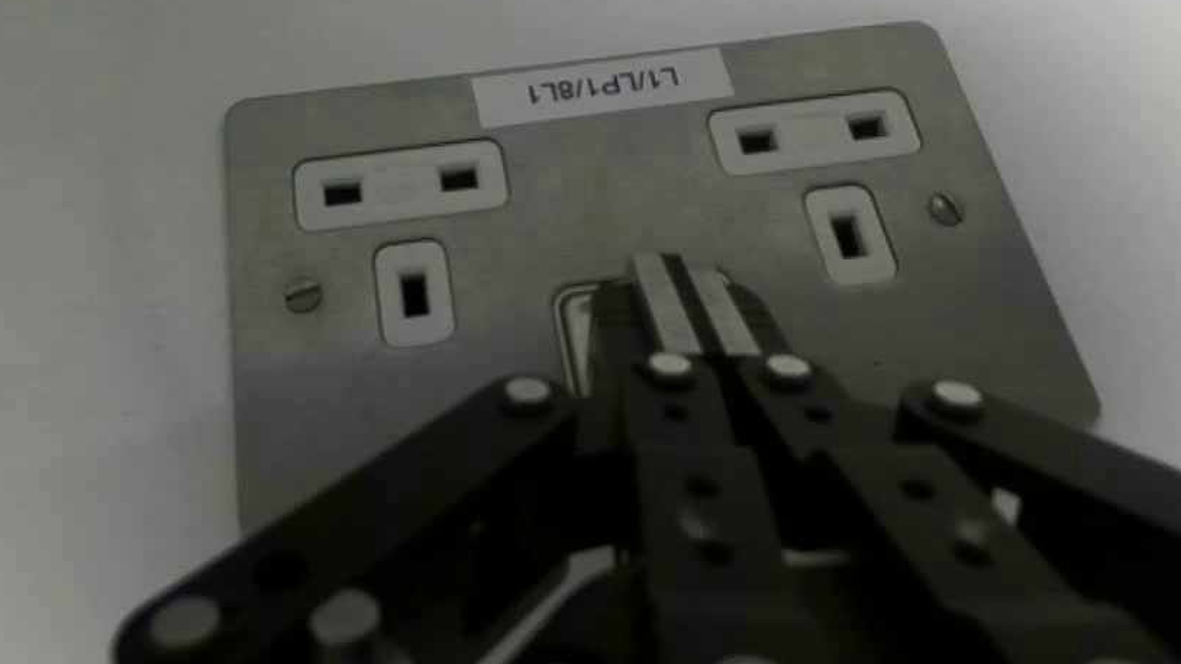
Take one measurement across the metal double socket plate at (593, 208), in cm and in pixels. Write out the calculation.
Real size: about 14.8 cm
Edges: (229, 317), (1020, 220)
Apparent size = sqrt((1020 - 229)^2 + (317 - 220)^2) = 797 px
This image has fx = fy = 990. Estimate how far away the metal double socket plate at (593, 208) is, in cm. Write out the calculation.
Depth = focal length * real size / apparent size = 990 * 14.8 / 797 = 18.4 cm
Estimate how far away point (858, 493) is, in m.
0.097
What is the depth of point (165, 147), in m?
0.193
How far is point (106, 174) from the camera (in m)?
0.191
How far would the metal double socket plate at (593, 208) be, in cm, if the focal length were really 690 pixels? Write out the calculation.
Depth = focal length * real size / apparent size = 690 * 14.8 / 797 = 12.8 cm
